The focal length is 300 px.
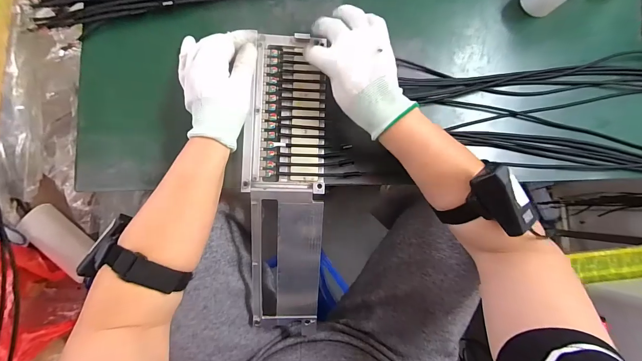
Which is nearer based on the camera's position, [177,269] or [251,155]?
[177,269]

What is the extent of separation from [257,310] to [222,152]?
226 mm

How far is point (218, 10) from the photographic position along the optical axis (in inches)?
14.78

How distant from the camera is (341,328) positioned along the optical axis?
18.56 inches

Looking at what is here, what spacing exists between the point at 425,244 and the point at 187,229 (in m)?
0.299

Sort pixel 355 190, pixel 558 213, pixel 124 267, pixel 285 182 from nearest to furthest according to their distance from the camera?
pixel 124 267, pixel 285 182, pixel 355 190, pixel 558 213

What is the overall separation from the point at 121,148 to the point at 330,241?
78.9 centimetres

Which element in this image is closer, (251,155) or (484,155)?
(251,155)

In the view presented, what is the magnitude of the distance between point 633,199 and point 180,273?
3.562ft

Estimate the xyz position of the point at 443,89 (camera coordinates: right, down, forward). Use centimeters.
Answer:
(16.4, -12.3, 39.6)

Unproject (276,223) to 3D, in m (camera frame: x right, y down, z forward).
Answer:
(-0.056, 0.054, 0.368)

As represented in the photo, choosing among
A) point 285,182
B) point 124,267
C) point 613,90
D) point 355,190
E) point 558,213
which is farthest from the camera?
point 558,213

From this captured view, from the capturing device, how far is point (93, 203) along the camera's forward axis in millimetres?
647

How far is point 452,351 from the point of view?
16.38 inches

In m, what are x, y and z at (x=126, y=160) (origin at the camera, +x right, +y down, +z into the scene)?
(-0.230, -0.024, 0.349)

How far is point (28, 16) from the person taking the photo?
34.3 centimetres

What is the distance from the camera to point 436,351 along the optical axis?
42.0cm

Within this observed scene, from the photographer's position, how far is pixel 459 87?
393 millimetres

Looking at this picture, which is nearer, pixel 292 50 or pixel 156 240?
pixel 156 240

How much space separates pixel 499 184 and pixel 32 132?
60.9 centimetres

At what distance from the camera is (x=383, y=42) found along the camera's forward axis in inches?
12.76

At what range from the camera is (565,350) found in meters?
0.219

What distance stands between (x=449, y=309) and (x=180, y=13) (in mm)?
518
